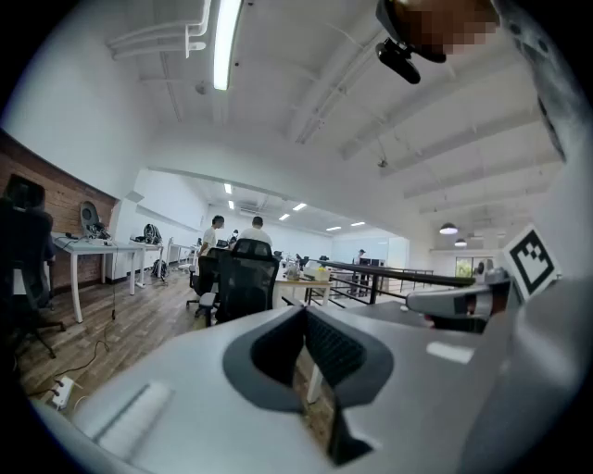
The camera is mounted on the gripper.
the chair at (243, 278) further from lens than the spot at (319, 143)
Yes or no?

No.

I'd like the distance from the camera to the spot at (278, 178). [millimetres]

Approx. 2530 mm.

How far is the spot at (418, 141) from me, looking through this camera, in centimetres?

Approx. 213.0 cm.

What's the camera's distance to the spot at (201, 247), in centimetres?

Approx. 221.2 cm.

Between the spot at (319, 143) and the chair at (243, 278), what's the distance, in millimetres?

Approx. 3214 mm.

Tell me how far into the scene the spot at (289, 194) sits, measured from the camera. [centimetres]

Approx. 260.9 cm.

